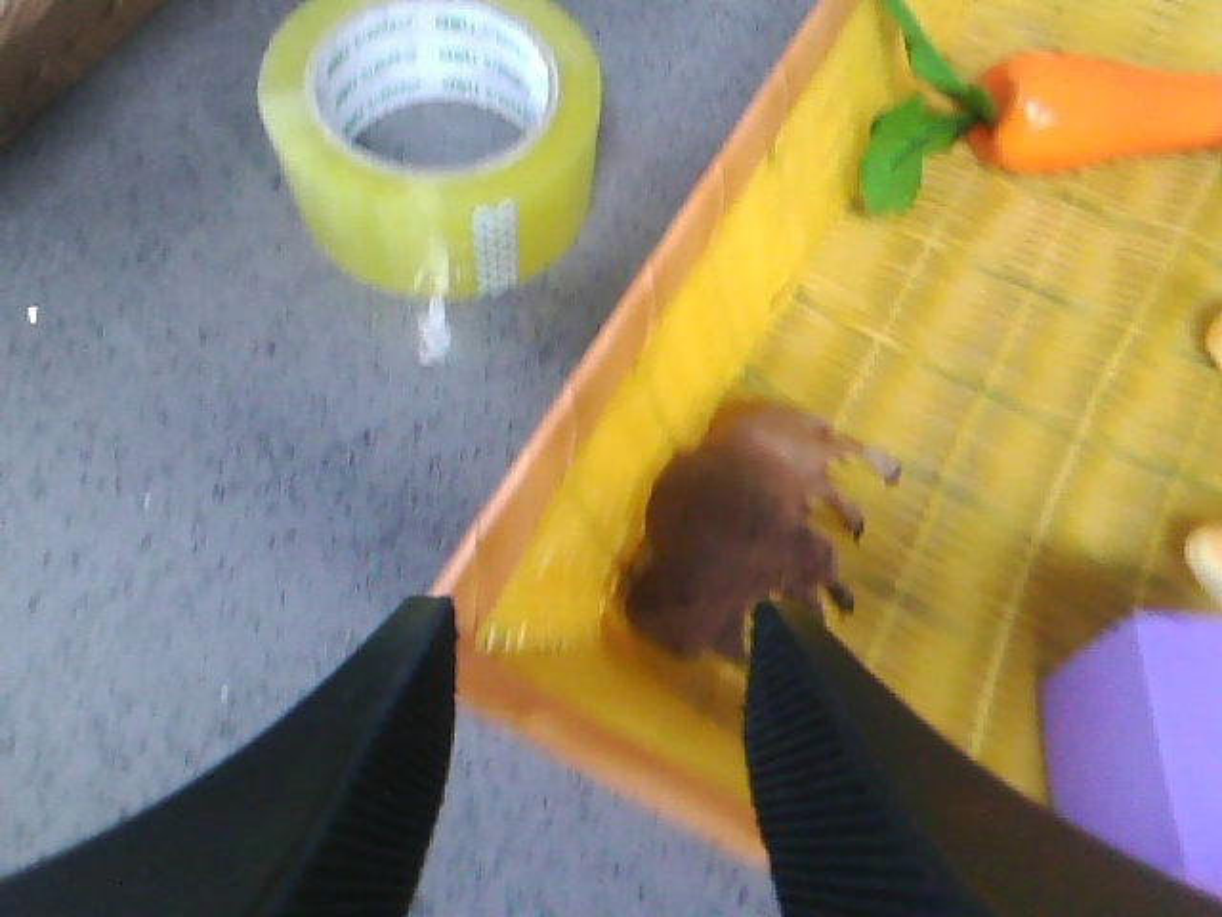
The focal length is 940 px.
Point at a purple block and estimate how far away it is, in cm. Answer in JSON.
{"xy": [1135, 702], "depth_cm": 22.0}
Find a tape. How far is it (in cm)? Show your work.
Location: (478, 228)
Endpoints: (275, 149), (594, 149)
Span in pixels = 594 - 275 = 319 px
Physical span ~ 10.1 cm
Depth = focal length * physical span / span in pixels = 940 * 10.1 / 319 = 29.8 cm
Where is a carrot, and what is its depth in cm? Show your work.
Location: (1072, 109)
Endpoints: (1095, 58), (1095, 163)
Span in pixels = 163 - 58 = 105 px
Physical span ~ 3.6 cm
Depth = focal length * physical span / span in pixels = 940 * 3.6 / 105 = 32.2 cm
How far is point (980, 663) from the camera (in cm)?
27.3
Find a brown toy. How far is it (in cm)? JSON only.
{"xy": [732, 543], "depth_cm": 24.9}
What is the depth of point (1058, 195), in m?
0.35
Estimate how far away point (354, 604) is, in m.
0.28
